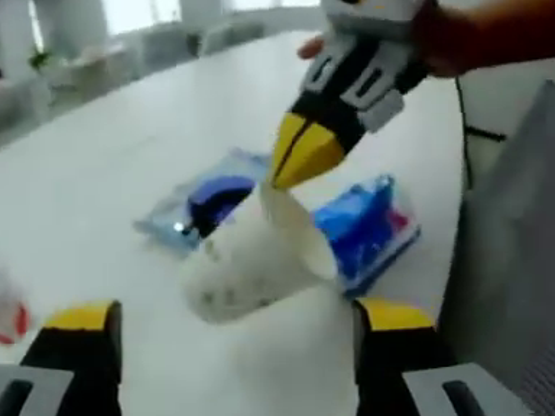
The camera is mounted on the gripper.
Relative to the camera, point (55, 22) sits at a depth of 151.4 inches.
Relative to the camera, point (32, 215) sits at a depth of 15.7 inches.
Relative to the camera, point (26, 114) sits at a depth of 60.8 inches.
Relative to the camera, point (338, 26) sits at a depth of 7.8 inches.
